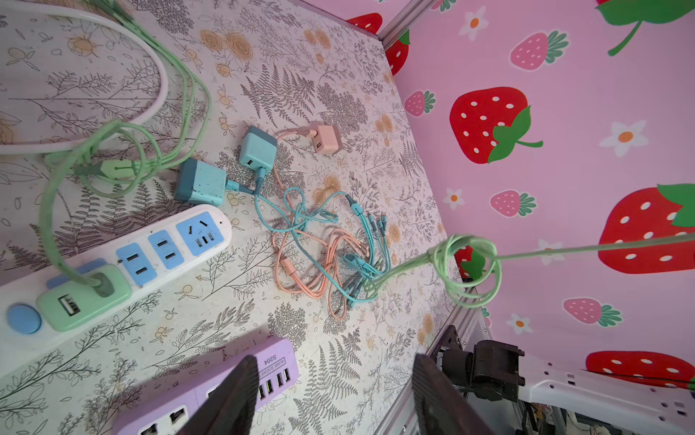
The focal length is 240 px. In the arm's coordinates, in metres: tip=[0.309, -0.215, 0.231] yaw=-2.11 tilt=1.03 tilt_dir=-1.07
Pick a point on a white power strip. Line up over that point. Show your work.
White power strip: pixel (151, 259)
Going straight down, the gripper lands at: (203, 339)
Offset right in the image: about -0.061 m
Offset up in the image: about 0.065 m
Image right, in the arm's axes = (cos(yaw), sin(yaw)) = (cos(-2.11), sin(-2.11)) = (-0.513, -0.858)
Image up, in the arm's axes = (-sin(yaw), cos(yaw)) = (0.858, -0.513)
Move = offset right * image right + offset up * image up = -0.061 * (-0.513, -0.858) + 0.065 * (0.858, -0.513) = (0.087, 0.019) m
Target = tip + move = (0.309, -0.215) + (0.087, 0.019) = (0.396, -0.196) m
Distance to move = sqrt(0.087^2 + 0.019^2) = 0.089 m
Already lined up (within 0.02 m)? 0.089 >= 0.02, so no
